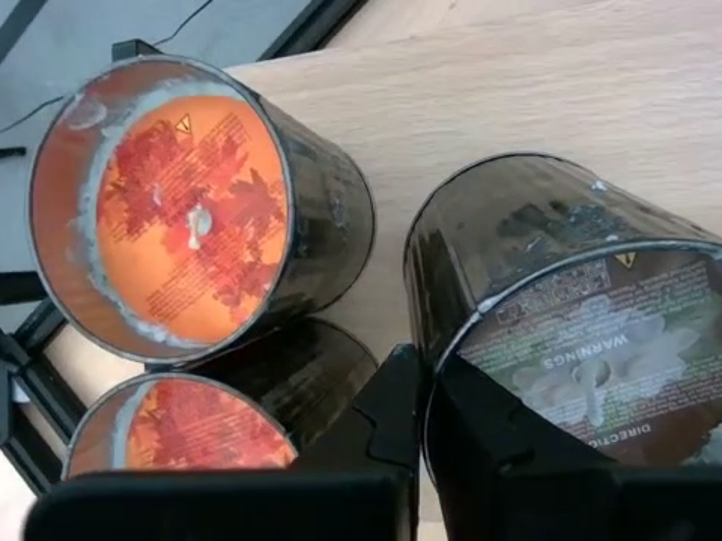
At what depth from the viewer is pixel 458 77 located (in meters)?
0.19

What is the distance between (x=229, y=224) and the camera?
0.14m

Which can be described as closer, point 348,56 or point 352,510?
point 352,510

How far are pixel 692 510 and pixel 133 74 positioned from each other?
145mm

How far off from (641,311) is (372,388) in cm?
7.5

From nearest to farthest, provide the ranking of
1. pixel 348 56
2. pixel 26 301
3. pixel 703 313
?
pixel 703 313 → pixel 348 56 → pixel 26 301

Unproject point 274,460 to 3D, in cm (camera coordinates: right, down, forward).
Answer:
(-2.4, 5.2, 13.3)

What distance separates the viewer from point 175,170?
0.14 m

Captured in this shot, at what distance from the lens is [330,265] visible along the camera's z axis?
0.16m

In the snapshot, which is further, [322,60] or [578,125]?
[322,60]

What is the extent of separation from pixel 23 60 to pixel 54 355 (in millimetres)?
1385

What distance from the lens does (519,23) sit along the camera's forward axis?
0.588ft

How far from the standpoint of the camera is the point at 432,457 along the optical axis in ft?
0.30

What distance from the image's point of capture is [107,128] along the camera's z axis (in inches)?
5.48

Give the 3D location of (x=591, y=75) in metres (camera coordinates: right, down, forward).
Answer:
(0.084, -0.071, 0.175)

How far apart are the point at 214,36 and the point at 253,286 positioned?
4.282 ft

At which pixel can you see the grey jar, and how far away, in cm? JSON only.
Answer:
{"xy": [605, 331], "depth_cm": 11.8}

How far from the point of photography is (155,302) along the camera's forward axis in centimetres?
14.3
